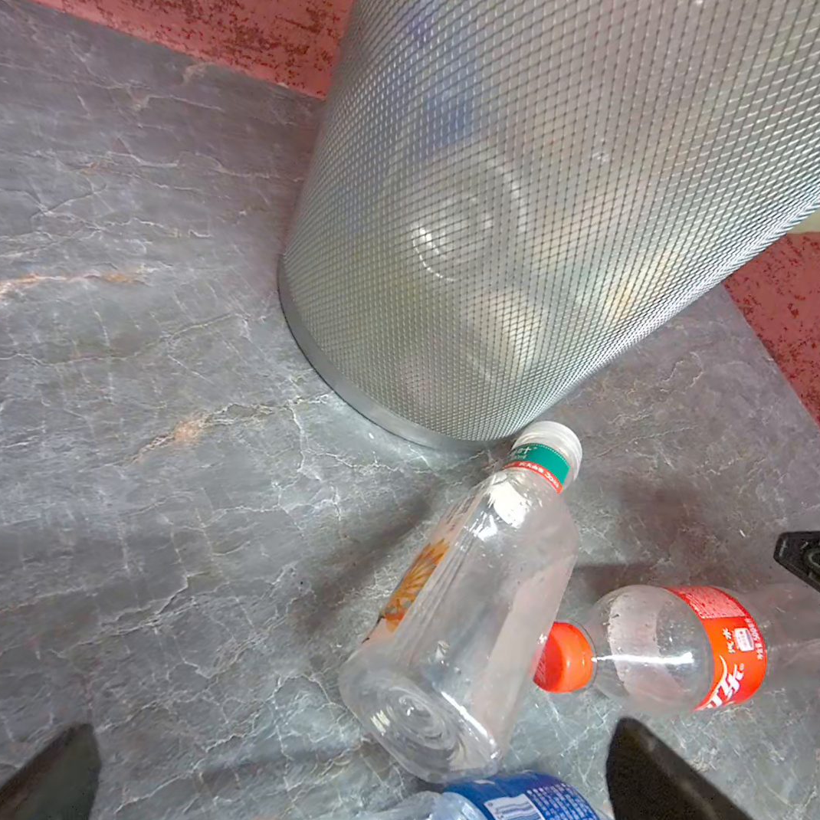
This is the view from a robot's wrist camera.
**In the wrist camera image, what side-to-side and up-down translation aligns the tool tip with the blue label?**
2.8in to the right, 4.1in down

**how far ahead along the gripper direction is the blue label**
1.9in

